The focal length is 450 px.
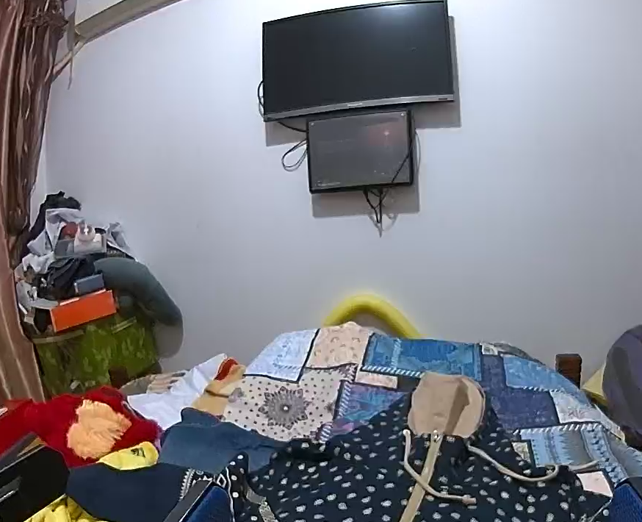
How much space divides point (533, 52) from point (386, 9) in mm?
592

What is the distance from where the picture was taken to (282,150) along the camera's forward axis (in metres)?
1.82

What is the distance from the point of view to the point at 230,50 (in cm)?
183.3

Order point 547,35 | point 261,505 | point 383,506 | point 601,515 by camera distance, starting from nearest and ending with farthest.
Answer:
1. point 601,515
2. point 383,506
3. point 261,505
4. point 547,35

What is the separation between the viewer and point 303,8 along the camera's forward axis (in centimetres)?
172.5

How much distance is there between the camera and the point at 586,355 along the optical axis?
5.203ft

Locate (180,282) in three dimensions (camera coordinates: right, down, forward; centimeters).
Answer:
(-65.2, 7.8, 201.9)

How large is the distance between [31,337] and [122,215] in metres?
0.71

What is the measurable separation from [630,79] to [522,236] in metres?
0.83

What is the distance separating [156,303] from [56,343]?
493mm

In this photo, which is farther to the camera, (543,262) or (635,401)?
(543,262)

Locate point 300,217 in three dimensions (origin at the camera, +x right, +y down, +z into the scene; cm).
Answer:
(-8.5, -17.5, 183.5)

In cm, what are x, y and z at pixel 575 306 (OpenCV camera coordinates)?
(100.0, 15.3, 157.8)

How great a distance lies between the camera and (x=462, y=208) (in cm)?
165.8

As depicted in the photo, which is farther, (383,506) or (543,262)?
(543,262)

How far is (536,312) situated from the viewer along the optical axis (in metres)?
1.63

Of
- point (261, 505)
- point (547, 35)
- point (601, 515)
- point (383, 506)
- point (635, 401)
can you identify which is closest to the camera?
point (601, 515)

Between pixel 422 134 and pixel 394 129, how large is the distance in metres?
0.13

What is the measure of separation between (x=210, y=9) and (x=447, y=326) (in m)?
1.80

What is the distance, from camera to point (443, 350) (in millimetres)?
981

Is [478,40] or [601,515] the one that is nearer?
[601,515]

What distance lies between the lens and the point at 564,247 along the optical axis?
1.56m

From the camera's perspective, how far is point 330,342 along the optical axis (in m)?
1.03
